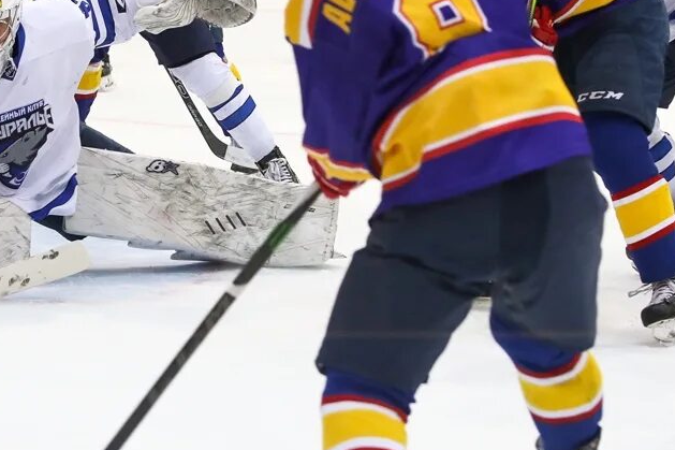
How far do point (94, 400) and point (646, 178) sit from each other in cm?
112

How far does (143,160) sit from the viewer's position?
7.77 metres

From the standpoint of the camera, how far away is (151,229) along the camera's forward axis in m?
7.79

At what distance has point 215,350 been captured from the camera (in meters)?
6.65

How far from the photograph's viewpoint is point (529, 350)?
14.9 feet

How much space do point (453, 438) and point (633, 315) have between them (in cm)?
170

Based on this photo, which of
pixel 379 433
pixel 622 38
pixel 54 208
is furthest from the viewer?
pixel 54 208

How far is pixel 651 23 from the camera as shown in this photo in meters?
6.48

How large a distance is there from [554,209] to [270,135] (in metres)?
5.06

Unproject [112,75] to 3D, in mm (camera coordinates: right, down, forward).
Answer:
(-823, -545, 12837)

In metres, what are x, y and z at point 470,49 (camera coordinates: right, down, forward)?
(0.16, -0.21, 4.16)

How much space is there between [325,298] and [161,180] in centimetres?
49

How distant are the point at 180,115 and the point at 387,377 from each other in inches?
292

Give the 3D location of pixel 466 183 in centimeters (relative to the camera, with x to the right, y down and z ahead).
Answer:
(15, -5, 416)

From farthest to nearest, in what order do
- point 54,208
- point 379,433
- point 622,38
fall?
point 54,208 → point 622,38 → point 379,433

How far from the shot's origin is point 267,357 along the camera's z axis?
662 centimetres

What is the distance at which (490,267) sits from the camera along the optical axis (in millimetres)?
4303

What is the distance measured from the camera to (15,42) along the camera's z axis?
7.17 metres

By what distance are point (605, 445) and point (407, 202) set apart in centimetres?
157

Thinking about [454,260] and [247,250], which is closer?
[454,260]

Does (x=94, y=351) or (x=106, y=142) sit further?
(x=106, y=142)

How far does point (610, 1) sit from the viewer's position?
6.43 m

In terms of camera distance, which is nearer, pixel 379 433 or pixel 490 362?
pixel 379 433
